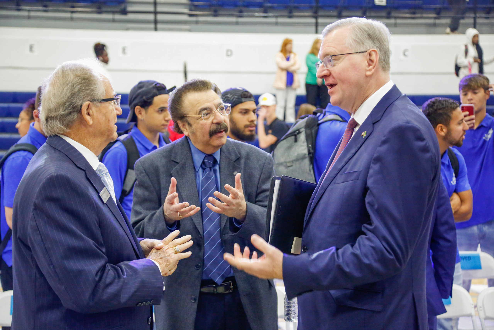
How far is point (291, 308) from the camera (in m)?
2.240
